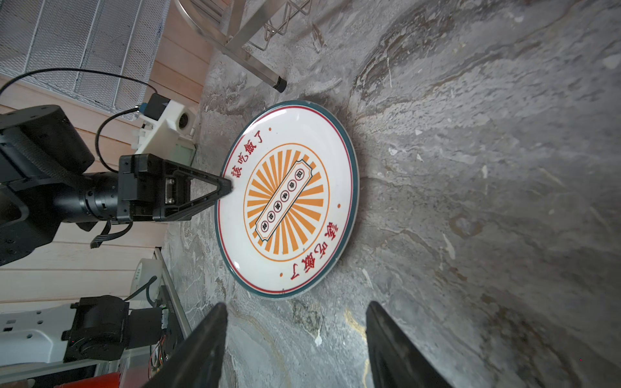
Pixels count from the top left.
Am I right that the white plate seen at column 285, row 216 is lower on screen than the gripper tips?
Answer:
no
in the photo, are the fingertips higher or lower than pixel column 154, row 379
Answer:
higher
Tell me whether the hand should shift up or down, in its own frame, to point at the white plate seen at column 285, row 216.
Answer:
down
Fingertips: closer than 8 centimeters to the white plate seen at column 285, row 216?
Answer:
no
